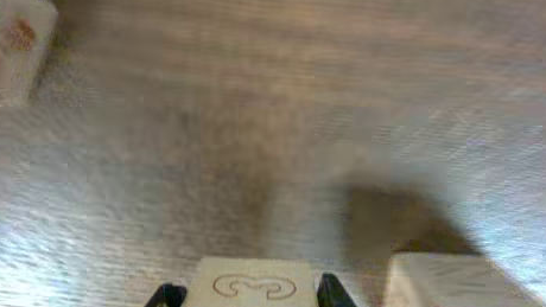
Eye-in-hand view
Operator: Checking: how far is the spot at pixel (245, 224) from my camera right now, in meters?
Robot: 0.117 m
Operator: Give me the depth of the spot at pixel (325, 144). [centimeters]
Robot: 11.3 cm
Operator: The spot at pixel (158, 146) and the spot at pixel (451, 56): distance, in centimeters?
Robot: 8.6 cm
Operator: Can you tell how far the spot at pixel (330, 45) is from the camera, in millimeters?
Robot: 108 mm
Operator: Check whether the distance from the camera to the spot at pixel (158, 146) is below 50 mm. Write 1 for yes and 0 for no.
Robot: 0
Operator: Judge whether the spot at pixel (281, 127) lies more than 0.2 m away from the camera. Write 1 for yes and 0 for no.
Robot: 0
